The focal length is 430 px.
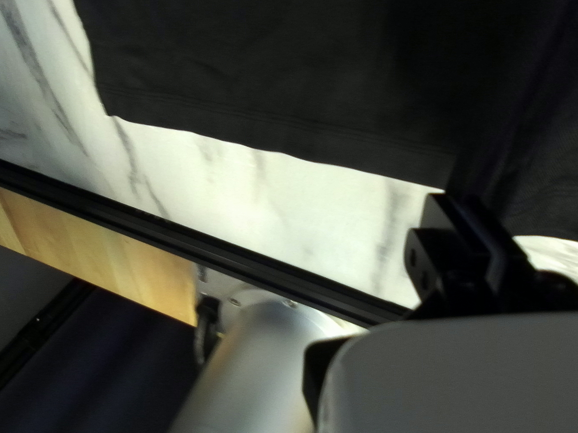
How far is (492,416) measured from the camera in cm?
6.2

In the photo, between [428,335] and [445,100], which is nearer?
[428,335]

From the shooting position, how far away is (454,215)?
0.135 metres

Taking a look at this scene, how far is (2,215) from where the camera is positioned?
0.465 m

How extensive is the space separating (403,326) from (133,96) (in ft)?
0.811

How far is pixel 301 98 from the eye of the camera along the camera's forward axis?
0.230m

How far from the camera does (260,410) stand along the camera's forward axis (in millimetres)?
294

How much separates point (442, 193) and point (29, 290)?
677 mm

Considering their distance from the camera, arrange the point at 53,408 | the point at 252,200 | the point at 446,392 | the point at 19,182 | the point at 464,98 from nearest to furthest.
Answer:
the point at 446,392, the point at 464,98, the point at 252,200, the point at 19,182, the point at 53,408

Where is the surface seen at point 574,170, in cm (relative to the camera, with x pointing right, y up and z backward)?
(12.4, 2.0, -19.4)

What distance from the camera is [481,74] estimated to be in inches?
7.43

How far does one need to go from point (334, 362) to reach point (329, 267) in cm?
23.3

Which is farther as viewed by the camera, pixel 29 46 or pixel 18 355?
pixel 18 355

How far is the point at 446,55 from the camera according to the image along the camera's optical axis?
0.191 m

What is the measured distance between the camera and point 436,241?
5.36 inches

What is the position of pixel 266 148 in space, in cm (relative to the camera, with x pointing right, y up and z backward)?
(-1.3, 4.1, -26.0)

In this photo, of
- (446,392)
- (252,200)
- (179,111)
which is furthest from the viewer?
(252,200)

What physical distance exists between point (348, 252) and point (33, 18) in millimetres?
249

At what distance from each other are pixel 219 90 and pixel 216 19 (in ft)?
0.124

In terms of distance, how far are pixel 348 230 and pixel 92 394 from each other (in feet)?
1.759

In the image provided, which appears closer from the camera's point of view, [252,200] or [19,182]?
[252,200]

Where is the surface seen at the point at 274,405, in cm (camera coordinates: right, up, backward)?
(-1.0, -13.4, -30.4)

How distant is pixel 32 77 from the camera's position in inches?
11.81
